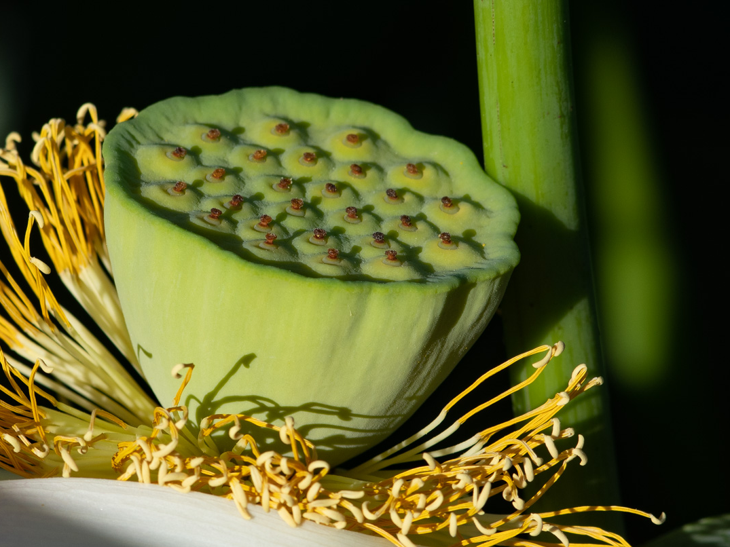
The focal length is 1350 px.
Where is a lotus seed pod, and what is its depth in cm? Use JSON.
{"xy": [302, 258], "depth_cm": 15.5}
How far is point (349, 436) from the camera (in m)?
0.169
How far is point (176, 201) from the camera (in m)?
0.160
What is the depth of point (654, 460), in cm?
22.6
